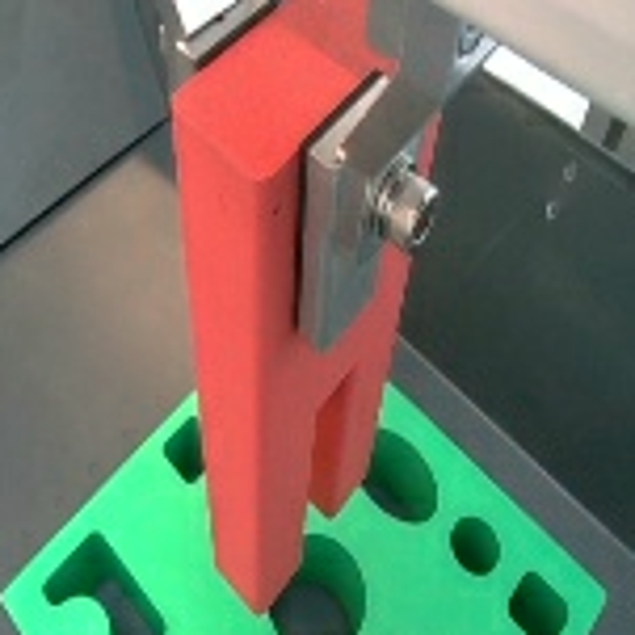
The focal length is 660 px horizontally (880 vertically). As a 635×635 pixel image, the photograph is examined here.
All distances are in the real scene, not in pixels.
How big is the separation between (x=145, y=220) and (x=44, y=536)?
214mm

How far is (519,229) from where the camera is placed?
0.413m

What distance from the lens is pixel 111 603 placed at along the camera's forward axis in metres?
0.366

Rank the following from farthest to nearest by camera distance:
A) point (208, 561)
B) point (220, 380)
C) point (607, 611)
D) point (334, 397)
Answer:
point (607, 611), point (208, 561), point (334, 397), point (220, 380)

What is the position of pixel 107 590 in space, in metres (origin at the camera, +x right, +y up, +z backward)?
(-0.124, -0.121, -0.368)

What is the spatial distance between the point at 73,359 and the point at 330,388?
0.328m

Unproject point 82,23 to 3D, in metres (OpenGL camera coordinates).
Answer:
(-0.192, 0.180, -0.532)

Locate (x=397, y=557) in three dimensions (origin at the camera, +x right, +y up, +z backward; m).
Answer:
(0.042, -0.097, -0.351)

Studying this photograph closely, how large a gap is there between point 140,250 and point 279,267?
408 millimetres

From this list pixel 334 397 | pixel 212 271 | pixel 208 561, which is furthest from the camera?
pixel 208 561

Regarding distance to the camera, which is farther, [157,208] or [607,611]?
[157,208]

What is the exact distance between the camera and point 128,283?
491 mm

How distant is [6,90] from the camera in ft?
1.621

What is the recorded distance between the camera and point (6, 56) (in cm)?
49.3

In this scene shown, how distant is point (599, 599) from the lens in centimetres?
35.2

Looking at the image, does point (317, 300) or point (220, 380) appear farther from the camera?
point (220, 380)

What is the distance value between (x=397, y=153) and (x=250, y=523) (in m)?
0.096

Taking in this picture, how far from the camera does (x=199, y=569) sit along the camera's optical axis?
1.102 feet

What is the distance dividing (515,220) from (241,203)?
13.00 inches

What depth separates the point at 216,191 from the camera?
0.114m

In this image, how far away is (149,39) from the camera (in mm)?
567

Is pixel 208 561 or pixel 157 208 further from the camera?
pixel 157 208
